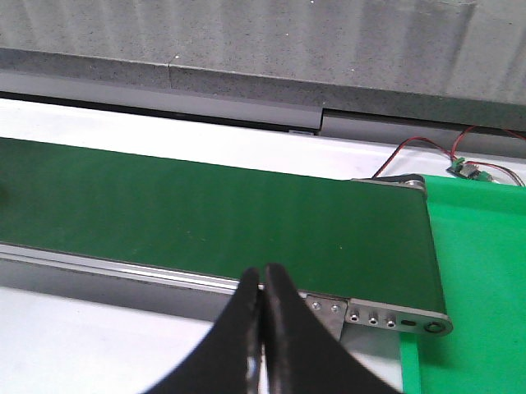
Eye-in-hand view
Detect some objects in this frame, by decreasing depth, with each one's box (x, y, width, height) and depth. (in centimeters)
small green electronic connector: [446, 158, 47, 24]; 54.4 cm
green mat: [402, 176, 124, 218]; 47.5 cm
dark green rectangular board: [0, 139, 445, 174]; 37.2 cm

